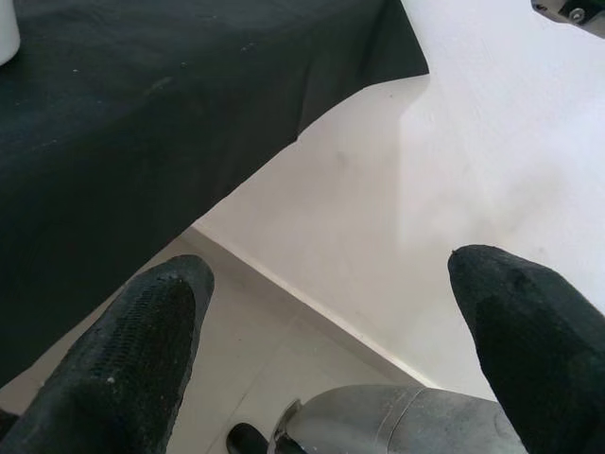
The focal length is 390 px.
Please give distance of the spot at pixel 255,281 from the spot at pixel 423,161. (Unit: metres) A rough figure will do. Format: JSON
=> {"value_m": 0.54}
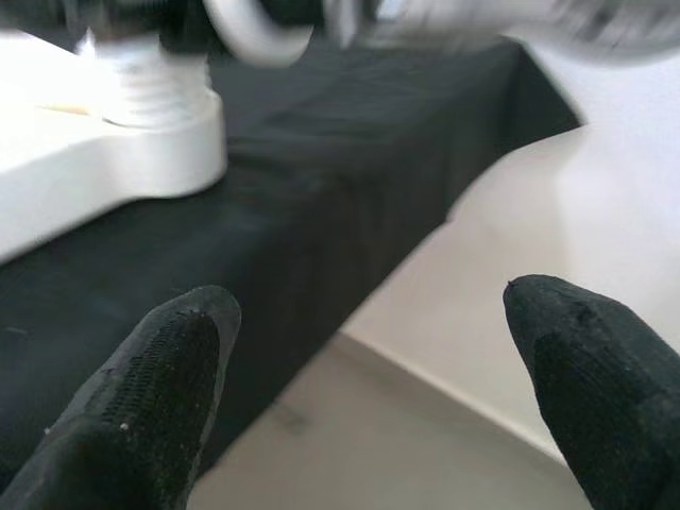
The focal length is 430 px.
Please give distance of the spot at pixel 137,432 from the spot at pixel 390,128. (Unit: metres) A rough figure will do. Format: JSON
=> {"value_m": 0.29}
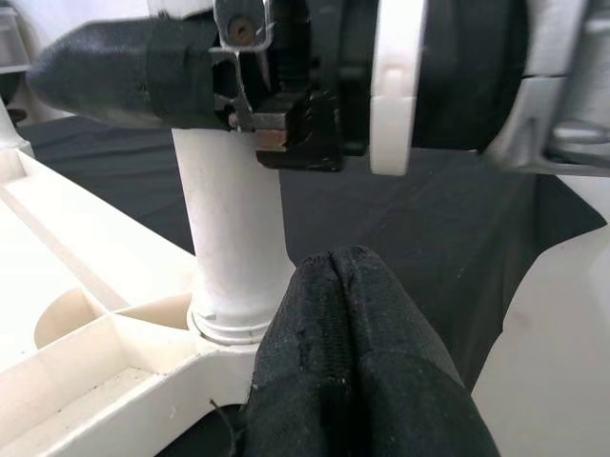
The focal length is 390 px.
Please give distance of the spot at pixel 499,161 from the spot at pixel 391,230. (Unit: metres) A rough figure will do. Format: JSON
=> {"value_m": 0.25}
